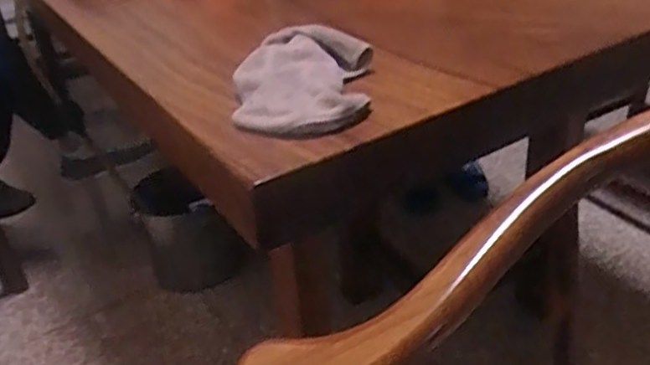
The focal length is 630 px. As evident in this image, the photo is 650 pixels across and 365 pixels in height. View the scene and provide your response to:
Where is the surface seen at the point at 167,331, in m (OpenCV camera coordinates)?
(-0.405, 0.381, 1.629)

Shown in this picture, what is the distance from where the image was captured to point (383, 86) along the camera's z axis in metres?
0.61

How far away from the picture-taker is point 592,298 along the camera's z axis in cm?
144.1

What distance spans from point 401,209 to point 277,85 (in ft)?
2.25

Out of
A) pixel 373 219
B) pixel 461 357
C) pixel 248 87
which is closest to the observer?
pixel 248 87

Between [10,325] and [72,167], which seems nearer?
[10,325]

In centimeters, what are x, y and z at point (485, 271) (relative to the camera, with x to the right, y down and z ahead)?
(11.7, 6.5, 46.4)

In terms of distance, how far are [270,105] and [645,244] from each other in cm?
141.8

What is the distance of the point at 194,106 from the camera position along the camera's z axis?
0.70 meters

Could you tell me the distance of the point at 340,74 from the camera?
1.969 feet

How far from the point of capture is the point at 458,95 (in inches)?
22.29

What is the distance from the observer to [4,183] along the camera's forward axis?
2.17 meters

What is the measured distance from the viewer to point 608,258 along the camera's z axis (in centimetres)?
159.0

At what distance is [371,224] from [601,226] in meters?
0.81

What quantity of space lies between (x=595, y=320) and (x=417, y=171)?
581 mm

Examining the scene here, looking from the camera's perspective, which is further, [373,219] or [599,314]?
[599,314]

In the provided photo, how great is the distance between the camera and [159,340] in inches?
63.12

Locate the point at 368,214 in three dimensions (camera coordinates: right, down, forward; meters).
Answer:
(0.083, 0.062, 1.221)

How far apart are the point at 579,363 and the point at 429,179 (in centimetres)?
48.4

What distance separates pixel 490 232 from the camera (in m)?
0.49

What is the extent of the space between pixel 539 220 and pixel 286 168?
20.1 centimetres

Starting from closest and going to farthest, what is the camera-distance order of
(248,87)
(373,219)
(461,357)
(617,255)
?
1. (248,87)
2. (373,219)
3. (461,357)
4. (617,255)
